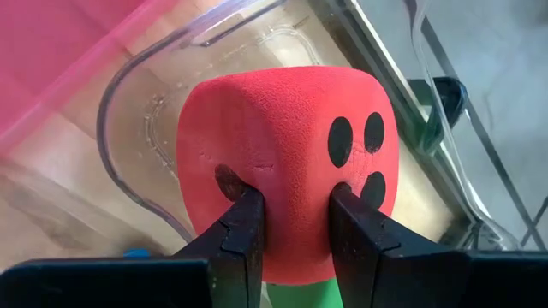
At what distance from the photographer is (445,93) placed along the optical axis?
0.270 meters

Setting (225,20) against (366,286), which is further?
(225,20)

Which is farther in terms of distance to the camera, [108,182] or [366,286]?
[108,182]

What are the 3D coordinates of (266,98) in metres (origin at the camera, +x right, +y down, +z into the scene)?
(-0.002, -0.017, 0.088)

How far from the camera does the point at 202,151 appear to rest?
11.2cm

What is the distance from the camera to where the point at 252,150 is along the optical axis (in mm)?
93

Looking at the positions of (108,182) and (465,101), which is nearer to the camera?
(108,182)

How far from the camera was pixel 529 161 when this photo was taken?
52.59 inches

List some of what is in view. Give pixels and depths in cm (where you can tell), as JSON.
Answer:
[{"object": "red die", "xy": [287, 162], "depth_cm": 8.7}, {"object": "clear container", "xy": [171, 128]}]

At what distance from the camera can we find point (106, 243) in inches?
7.22

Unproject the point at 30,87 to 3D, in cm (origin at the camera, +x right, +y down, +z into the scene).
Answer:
(-13.9, -3.8, 15.8)

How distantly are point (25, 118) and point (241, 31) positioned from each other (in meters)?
0.147

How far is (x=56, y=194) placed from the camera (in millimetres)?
169

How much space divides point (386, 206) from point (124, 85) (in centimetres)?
17.0

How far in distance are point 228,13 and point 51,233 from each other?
0.187 meters

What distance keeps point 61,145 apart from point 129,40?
0.077 meters

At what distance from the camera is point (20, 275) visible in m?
0.035

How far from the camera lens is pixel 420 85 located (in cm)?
28.5
